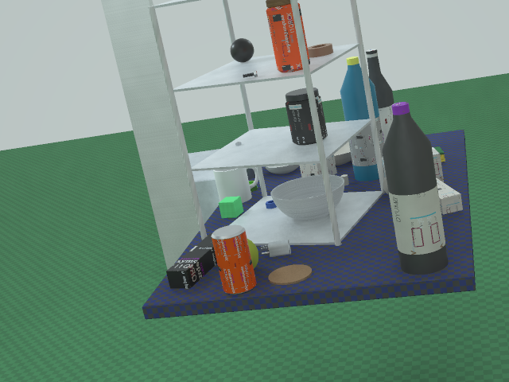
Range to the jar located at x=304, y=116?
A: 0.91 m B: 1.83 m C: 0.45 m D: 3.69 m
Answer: B
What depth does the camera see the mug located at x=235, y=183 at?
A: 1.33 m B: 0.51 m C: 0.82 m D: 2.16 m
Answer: D
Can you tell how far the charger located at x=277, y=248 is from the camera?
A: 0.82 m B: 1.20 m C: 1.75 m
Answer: C
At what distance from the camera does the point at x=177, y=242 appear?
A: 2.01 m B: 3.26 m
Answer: B
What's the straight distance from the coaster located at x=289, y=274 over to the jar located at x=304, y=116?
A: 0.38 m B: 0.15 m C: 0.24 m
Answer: A
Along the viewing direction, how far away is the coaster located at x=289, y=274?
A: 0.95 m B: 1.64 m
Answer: B
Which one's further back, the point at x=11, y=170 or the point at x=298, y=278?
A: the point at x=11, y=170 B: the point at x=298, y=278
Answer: A
